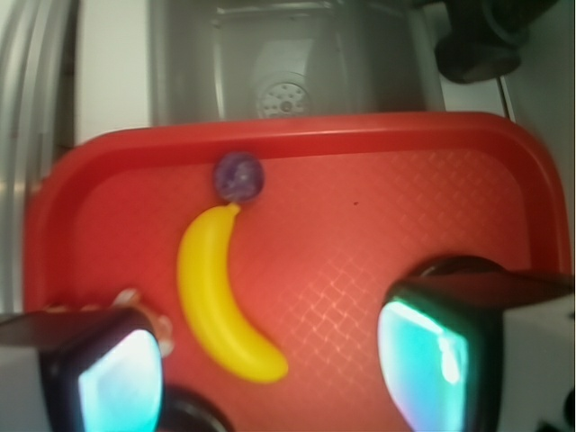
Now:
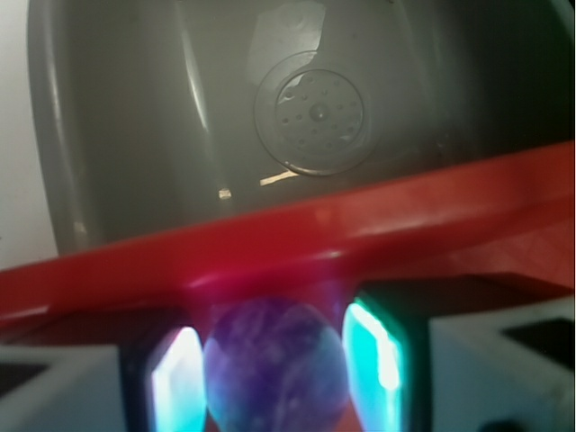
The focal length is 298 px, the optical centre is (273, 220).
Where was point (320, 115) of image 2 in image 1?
[286, 108]
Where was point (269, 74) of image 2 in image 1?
[261, 80]
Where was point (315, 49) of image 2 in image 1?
[290, 71]
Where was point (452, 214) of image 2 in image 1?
[305, 132]
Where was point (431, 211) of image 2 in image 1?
[299, 130]
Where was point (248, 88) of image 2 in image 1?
[248, 86]
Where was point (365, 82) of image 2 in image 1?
[315, 94]
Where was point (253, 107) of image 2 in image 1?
[249, 97]
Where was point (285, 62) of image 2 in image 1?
[272, 75]
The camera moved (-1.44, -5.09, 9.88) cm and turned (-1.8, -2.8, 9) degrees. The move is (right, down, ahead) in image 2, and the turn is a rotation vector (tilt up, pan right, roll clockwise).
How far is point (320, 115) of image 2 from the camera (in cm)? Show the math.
Same point in image 1: (286, 108)
Lens distortion: small
Corrected for the turn = (286, 108) rotated by (1.8, 2.8, -9) degrees = (282, 95)
Shift in x = 282 − 320 = -38 px
Pixels from centre = 282 − 273 = 9 px
Depth = (focal length × move right − pixels from centre × move ahead) ÷ shift = (298 × (-1.44) − 9 × 9.88) ÷ (-38) = (-429.12 − 88.92) ÷ (-38) = -518.04 ÷ (-38) = 13.6 cm
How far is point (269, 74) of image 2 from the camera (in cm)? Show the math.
Same point in image 1: (261, 80)
Lens distortion: small
Corrected for the turn = (261, 80) rotated by (1.8, 2.8, -9) degrees = (253, 71)
Shift in x = 253 − 269 = -16 px
Pixels from centre = 253 − 273 = -20 px
Depth = (focal length × move right − pixels from centre × move ahead) ÷ shift = (298 × (-1.44) − (-20) × 9.88) ÷ (-16) = (-429.12 − (-197.6)) ÷ (-16) = -231.52 ÷ (-16) = 14.5 cm
